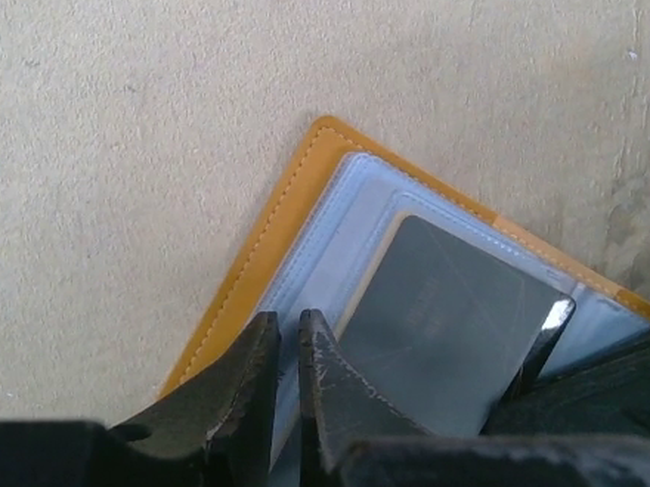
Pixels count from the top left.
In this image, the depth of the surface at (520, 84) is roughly 17.4 cm.
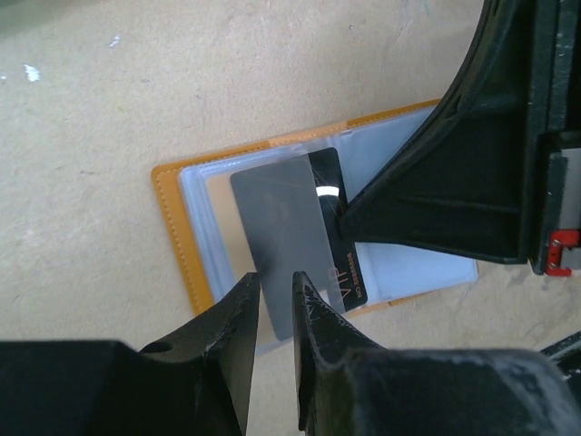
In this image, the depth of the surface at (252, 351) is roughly 11.9 cm.
